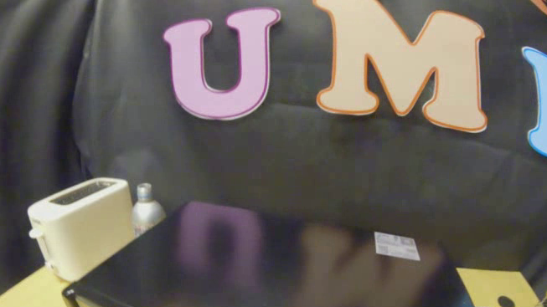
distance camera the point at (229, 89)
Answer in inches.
23.9 inches

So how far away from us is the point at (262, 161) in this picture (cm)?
62.3 centimetres

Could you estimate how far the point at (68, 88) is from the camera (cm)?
64.1 centimetres

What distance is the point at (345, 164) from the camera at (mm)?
561 millimetres

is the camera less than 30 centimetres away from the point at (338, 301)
yes

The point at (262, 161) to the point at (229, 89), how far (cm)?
20.1 centimetres

